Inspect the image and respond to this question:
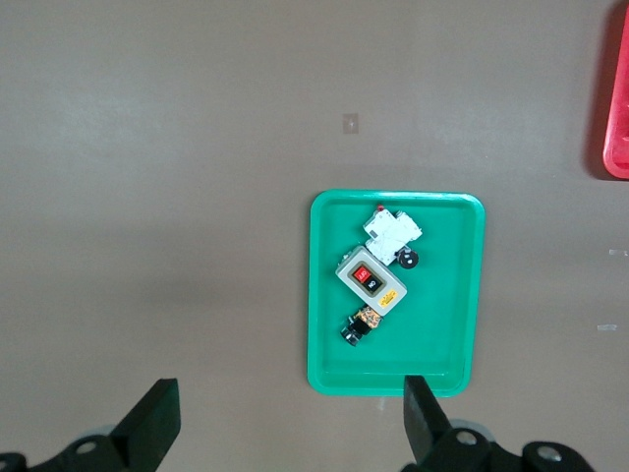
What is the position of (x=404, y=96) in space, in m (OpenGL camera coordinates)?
(0.130, 0.215, -0.568)

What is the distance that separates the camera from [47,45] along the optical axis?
55.8 cm

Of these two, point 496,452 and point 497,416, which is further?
point 497,416

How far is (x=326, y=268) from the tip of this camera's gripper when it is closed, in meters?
0.44

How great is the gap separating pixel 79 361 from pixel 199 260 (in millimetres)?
276

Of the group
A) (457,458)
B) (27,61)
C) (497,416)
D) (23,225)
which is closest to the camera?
(457,458)

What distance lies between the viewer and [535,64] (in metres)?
0.56

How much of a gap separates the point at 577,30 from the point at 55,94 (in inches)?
30.69

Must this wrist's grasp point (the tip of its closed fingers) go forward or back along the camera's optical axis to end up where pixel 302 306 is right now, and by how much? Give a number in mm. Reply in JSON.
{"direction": "forward", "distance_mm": 457}

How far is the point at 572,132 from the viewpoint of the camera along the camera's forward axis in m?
0.58

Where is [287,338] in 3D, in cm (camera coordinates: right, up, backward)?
(-5.0, -16.3, -63.1)

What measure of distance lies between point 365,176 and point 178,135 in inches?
11.49

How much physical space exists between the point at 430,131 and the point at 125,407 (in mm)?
683

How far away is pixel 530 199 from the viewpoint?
0.59m

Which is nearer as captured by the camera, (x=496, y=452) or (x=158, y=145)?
(x=496, y=452)

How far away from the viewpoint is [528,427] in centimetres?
65.7

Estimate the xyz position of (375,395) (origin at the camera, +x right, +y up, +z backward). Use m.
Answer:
(0.095, -0.253, -0.617)

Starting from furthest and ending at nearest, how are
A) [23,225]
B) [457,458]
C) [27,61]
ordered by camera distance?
[23,225] → [27,61] → [457,458]

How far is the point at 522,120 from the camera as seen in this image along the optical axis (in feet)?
1.88

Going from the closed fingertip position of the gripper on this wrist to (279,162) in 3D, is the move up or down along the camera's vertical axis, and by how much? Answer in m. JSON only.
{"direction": "up", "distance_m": 0.181}

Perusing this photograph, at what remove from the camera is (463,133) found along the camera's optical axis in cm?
57.6

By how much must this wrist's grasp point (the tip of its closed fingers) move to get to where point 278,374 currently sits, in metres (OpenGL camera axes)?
(-0.055, -0.163, -0.477)

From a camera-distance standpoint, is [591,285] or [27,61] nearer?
[27,61]

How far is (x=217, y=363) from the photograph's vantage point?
0.64 m

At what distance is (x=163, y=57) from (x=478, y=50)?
18.29 inches

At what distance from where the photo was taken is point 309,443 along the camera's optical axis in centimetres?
66.3

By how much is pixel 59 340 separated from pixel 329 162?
53.7 cm
